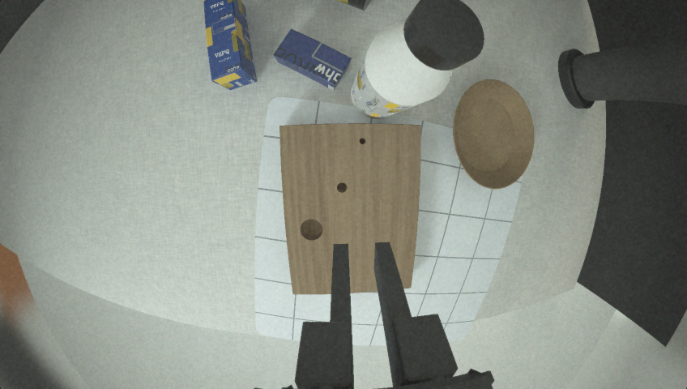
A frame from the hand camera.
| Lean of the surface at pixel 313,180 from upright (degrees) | 90 |
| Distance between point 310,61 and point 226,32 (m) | 0.078 |
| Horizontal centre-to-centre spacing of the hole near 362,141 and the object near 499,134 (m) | 0.142 |
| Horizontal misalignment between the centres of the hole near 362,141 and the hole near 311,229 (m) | 0.090 |
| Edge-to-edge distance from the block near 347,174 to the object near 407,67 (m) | 0.006 |
